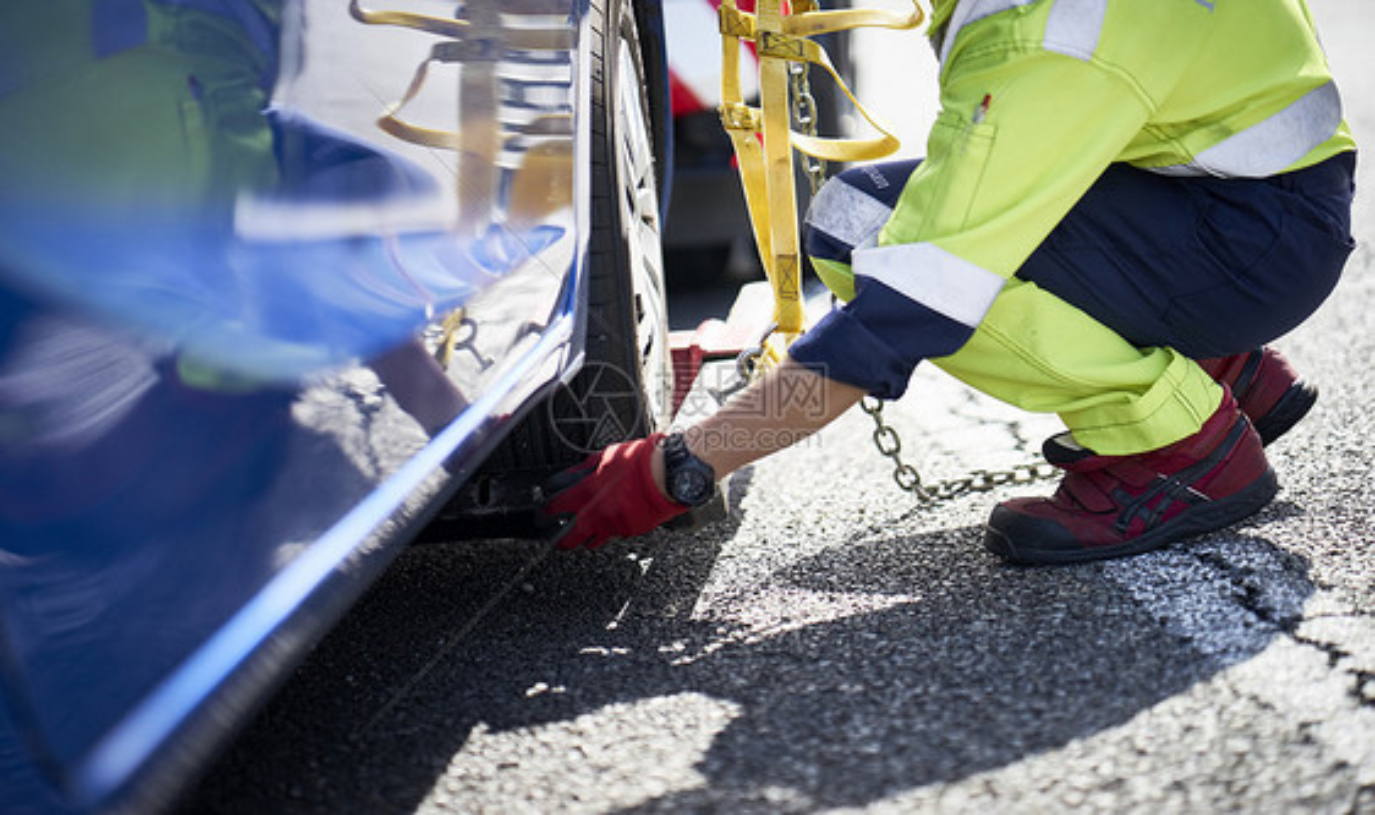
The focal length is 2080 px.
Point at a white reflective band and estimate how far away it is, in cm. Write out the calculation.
Position in the image: (1268, 140)
Edge pixels: (1151, 170), (1339, 108)
Span in pixels = sqrt((1339 - 1151)^2 + (170 - 108)^2) = 198 px
Real span: about 19.3 cm
Depth = focal length * real span / span in pixels = 2080 * 19.3 / 198 = 202.7 cm
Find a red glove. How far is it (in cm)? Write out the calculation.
Position in the image: (610, 495)
Edge pixels: (549, 515), (652, 476)
Span in pixels = sqrt((652 - 549)^2 + (515 - 476)^2) = 110 px
Real span: about 10.9 cm
Depth = focal length * real span / span in pixels = 2080 * 10.9 / 110 = 206.1 cm
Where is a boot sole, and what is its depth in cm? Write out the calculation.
Position in the image: (1138, 544)
Edge pixels: (984, 547), (1273, 498)
Span in pixels = sqrt((1273 - 984)^2 + (547 - 498)^2) = 293 px
Real span: about 30.0 cm
Depth = focal length * real span / span in pixels = 2080 * 30.0 / 293 = 213.0 cm
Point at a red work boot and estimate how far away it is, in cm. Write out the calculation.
Position in the image: (1138, 495)
Edge pixels: (984, 539), (1263, 458)
Span in pixels = sqrt((1263 - 984)^2 + (539 - 458)^2) = 291 px
Real span: about 29.6 cm
Depth = focal length * real span / span in pixels = 2080 * 29.6 / 291 = 211.6 cm
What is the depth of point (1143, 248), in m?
2.078
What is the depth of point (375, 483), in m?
1.633
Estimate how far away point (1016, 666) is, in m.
1.841
